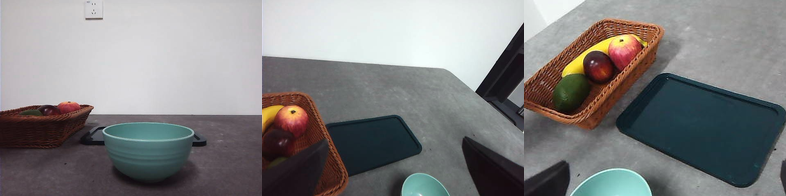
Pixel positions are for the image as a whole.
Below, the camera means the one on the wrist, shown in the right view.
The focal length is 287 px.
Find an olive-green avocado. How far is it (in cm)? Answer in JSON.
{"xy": [571, 91], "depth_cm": 54.3}
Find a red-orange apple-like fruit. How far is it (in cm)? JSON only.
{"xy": [624, 51], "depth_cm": 57.1}
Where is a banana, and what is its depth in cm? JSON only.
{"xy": [581, 57], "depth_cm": 61.8}
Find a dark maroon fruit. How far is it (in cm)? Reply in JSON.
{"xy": [599, 65], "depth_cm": 57.3}
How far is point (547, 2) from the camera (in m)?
1.28
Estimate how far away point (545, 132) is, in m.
0.56
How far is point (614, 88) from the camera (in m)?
0.51
